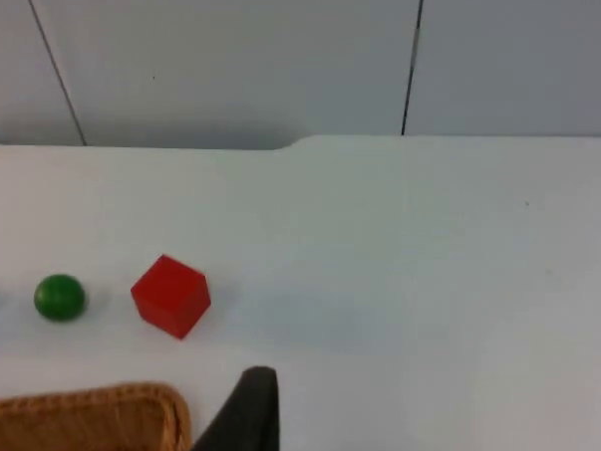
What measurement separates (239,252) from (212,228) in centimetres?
4.5

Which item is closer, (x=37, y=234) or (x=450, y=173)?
(x=37, y=234)

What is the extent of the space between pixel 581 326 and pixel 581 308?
0.020 m

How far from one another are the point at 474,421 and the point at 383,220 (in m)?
0.231

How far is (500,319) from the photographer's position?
56.0 cm

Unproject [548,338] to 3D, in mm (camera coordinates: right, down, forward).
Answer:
(223, 101, 545)

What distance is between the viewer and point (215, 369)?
533mm

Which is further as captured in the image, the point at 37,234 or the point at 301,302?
the point at 37,234

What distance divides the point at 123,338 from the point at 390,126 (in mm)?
387

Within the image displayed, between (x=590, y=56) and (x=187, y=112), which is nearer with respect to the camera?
(x=590, y=56)

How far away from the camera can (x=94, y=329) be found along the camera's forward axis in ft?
1.852

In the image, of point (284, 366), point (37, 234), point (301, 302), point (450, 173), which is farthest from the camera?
point (450, 173)

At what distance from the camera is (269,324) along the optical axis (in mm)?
562

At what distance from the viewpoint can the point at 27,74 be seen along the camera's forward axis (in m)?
0.690

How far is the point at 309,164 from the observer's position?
2.311 feet

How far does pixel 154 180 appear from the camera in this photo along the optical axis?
2.272 feet

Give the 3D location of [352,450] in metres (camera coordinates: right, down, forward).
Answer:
(0.041, 0.180, 0.481)

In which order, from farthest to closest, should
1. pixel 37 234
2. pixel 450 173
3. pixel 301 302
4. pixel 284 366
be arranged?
pixel 450 173 > pixel 37 234 > pixel 301 302 > pixel 284 366

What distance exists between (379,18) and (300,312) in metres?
0.304

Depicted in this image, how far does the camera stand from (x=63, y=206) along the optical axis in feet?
2.193

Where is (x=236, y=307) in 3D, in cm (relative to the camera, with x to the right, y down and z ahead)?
(-6.1, 7.8, 57.7)

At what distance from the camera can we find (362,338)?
21.61 inches

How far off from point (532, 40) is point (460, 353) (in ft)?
1.089
